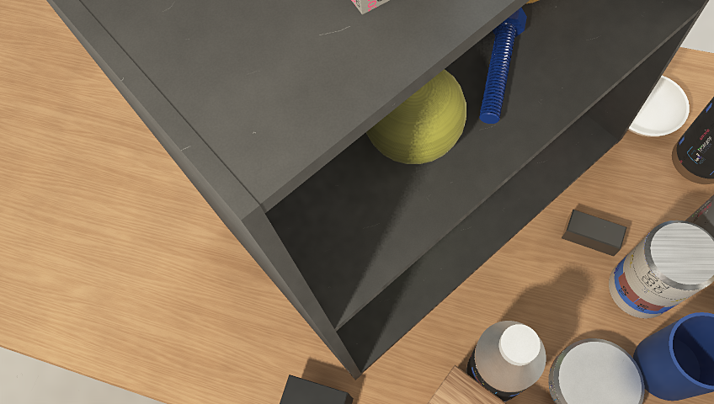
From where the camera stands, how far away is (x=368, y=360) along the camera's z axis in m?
0.651

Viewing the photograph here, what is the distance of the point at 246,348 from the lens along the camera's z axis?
2.218 feet

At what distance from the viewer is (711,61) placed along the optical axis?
0.764 metres

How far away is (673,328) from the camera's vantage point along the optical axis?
549 millimetres

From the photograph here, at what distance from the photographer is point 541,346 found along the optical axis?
1.719 feet

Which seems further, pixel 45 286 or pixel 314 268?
pixel 45 286

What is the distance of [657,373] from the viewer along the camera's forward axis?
57.9cm

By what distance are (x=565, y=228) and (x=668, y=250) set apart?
0.141 meters

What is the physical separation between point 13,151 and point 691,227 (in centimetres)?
79.2

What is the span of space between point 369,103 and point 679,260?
0.427 metres

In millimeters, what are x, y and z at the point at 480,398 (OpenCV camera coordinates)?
(111, 177, 558)

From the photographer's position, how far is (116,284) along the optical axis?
719mm

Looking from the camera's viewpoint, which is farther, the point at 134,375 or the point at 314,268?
the point at 134,375

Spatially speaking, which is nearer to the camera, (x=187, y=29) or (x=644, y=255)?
(x=187, y=29)

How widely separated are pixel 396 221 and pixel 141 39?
250mm

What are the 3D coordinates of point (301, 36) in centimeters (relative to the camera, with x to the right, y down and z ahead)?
(-2.3, -6.9, 25.7)

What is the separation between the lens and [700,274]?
1.782ft
